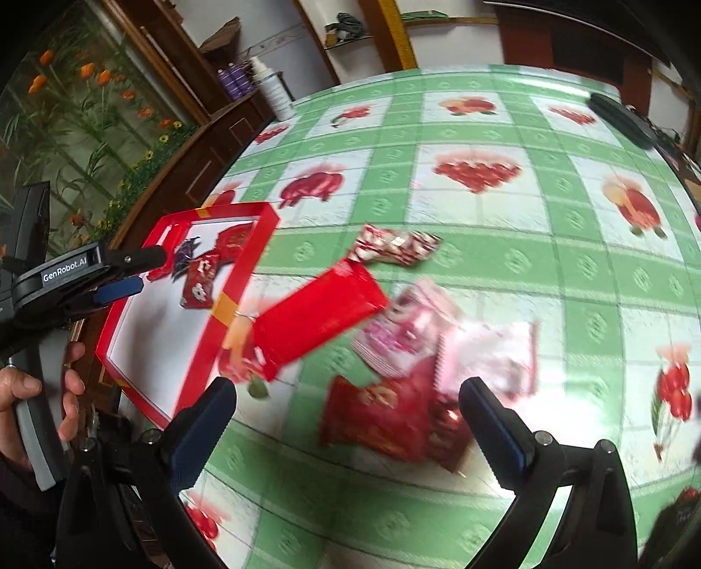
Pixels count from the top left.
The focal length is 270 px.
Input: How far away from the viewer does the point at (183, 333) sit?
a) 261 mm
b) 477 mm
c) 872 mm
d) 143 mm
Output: a
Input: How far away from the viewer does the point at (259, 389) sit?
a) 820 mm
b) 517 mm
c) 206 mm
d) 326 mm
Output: c
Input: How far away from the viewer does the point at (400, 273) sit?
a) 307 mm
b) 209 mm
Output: b
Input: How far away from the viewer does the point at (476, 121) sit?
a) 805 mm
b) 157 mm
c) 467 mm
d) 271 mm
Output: d
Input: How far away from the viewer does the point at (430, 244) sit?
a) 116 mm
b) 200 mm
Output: b
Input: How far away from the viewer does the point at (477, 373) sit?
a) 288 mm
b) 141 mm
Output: b
